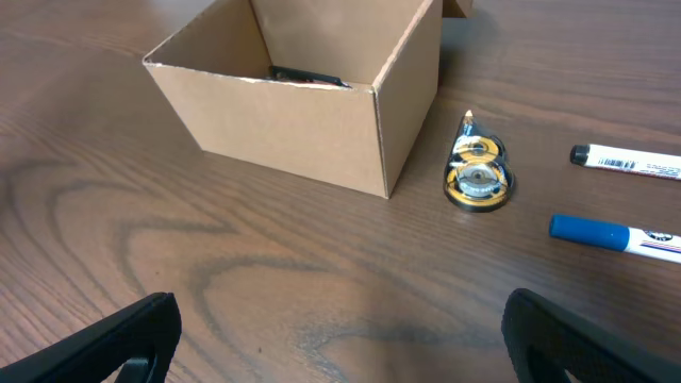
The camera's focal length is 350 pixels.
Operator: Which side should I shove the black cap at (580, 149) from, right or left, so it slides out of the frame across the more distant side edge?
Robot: Right
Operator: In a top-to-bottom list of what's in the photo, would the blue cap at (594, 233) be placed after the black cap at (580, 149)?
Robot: Yes
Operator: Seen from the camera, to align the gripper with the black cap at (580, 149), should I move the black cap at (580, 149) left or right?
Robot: Left
